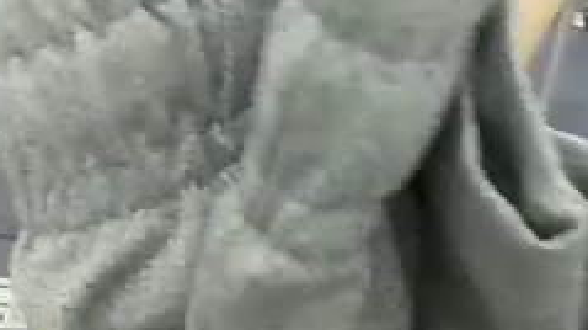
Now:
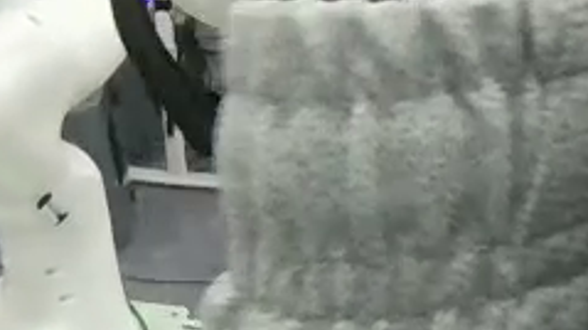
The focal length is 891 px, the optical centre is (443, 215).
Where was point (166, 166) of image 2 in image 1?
out of view
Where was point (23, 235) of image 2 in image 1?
out of view
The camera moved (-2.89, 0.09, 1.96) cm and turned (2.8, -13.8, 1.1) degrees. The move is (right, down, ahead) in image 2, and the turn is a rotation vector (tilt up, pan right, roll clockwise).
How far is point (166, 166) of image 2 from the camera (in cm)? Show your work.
In image 1: out of view, so can't triangulate
Depth ≈ 275.1 cm
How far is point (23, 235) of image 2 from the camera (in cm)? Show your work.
In image 1: out of view, so can't triangulate
Depth ≈ 69.7 cm
